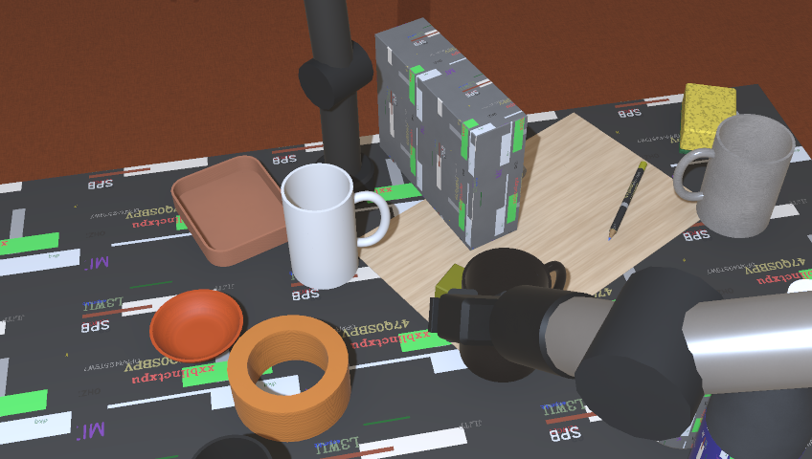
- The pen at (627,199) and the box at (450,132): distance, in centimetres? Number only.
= 24.4
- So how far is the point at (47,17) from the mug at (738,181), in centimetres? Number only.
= 195.6
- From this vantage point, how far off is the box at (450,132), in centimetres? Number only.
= 102.3
